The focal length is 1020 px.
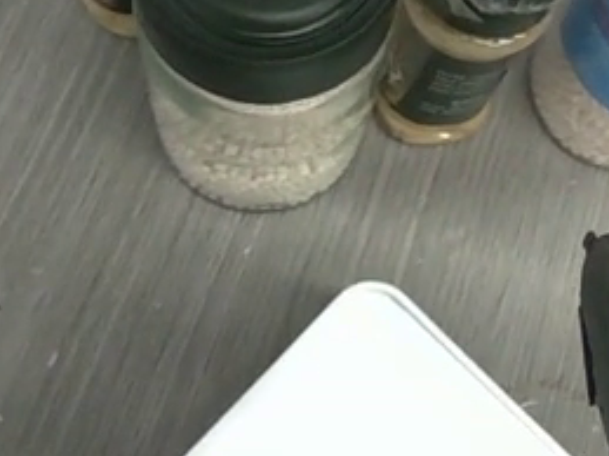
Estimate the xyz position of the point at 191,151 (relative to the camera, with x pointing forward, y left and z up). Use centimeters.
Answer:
(28.1, 3.1, 2.2)

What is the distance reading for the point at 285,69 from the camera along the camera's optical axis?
21.8 cm

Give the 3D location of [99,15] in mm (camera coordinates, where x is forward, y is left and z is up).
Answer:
(319, 65, 68)

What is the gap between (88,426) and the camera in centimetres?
29.6

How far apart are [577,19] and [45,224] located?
6.58 inches

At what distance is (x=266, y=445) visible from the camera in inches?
11.33

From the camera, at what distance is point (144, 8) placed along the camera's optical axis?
223mm

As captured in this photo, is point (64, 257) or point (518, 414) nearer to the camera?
point (518, 414)

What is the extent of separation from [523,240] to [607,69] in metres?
0.066

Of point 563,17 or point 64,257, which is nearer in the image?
point 563,17

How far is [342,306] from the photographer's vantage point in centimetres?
26.7

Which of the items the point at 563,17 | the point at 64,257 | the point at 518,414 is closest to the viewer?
the point at 518,414

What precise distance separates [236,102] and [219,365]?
0.099 m

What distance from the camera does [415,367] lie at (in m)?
0.273

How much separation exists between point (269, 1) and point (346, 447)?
13.5 centimetres

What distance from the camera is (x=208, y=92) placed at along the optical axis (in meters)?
0.234

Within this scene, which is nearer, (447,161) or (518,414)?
(518,414)

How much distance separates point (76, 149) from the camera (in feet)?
1.040

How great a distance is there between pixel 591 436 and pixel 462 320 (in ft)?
0.161

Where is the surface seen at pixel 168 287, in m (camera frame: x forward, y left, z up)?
(0.307, 0.041, -0.017)

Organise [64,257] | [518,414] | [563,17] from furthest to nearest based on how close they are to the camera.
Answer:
1. [64,257]
2. [563,17]
3. [518,414]

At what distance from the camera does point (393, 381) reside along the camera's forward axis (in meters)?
0.277

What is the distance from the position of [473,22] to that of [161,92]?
0.081 m
